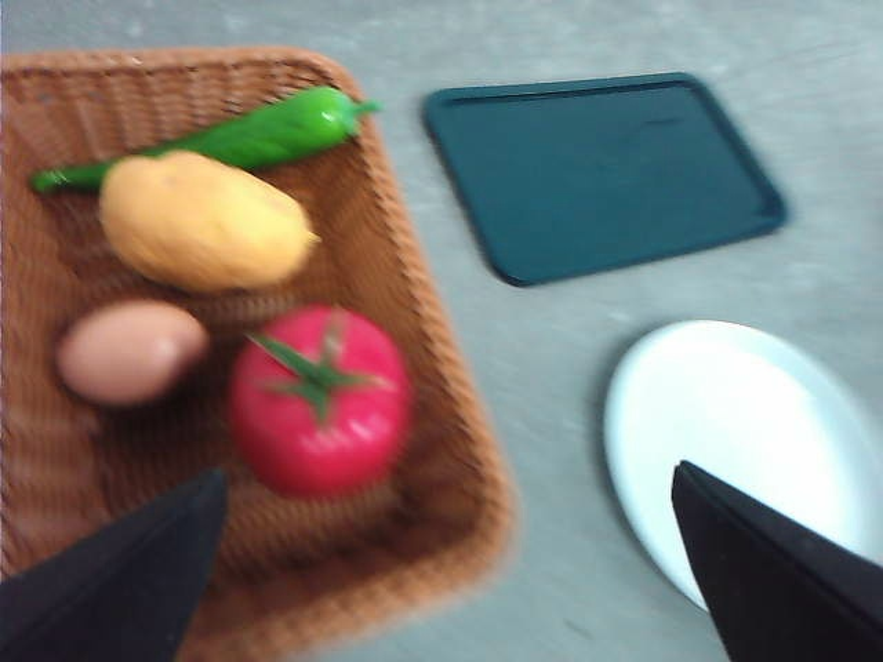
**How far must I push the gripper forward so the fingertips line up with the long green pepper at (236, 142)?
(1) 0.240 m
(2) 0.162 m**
(1) 0.240 m

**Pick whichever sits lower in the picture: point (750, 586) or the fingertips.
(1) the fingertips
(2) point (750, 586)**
(2) point (750, 586)

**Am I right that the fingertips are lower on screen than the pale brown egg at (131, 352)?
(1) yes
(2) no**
(1) yes

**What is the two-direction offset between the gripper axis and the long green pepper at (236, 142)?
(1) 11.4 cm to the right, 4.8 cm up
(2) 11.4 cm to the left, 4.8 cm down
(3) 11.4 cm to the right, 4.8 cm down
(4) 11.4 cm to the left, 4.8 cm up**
(4) 11.4 cm to the left, 4.8 cm up

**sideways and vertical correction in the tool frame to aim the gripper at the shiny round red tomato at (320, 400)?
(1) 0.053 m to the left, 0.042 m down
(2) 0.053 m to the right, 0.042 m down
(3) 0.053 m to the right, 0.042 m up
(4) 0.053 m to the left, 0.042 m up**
(1) 0.053 m to the left, 0.042 m down

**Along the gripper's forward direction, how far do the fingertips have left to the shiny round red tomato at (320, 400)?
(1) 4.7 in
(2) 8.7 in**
(1) 4.7 in

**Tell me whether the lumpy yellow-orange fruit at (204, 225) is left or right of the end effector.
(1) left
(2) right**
(1) left

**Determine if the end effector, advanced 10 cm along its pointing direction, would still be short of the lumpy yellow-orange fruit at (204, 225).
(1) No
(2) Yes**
(2) Yes

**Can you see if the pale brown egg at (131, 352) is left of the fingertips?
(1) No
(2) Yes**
(2) Yes

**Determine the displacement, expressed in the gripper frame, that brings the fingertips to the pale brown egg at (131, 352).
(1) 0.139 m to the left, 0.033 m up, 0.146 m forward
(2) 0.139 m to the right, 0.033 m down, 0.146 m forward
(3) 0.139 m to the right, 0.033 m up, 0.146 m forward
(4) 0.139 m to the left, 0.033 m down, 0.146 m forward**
(4) 0.139 m to the left, 0.033 m down, 0.146 m forward

